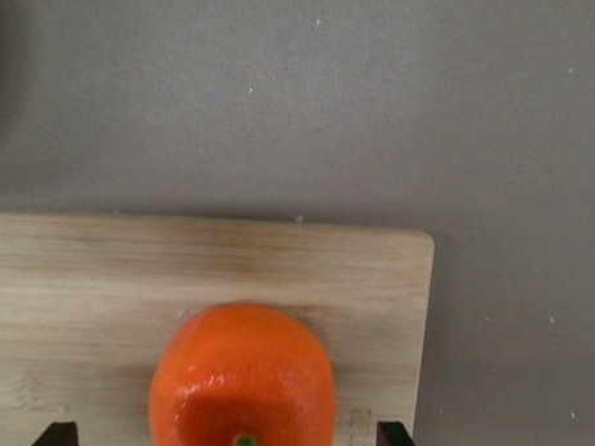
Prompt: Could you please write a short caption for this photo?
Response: A bright orange fruit rests on a light wooden board on a grey surface.

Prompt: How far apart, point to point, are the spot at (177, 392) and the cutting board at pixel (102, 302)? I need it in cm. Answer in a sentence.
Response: The real-world distance between the spot at (177, 392) and the cutting board at pixel (102, 302) is approximately 6.5 cm.

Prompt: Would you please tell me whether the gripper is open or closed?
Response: It is open.

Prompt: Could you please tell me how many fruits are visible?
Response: There is one fruit visible.

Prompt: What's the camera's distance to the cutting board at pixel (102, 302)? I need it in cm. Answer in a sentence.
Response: The cutting board at pixel (102, 302) has a depth from the camera of 21.6 cm.

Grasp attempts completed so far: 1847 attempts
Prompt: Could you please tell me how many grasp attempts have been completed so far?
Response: 1847 attempts

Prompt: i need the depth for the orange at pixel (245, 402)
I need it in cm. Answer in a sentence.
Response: The distance between the lens and the orange at pixel (245, 402) is 17.1 cm.

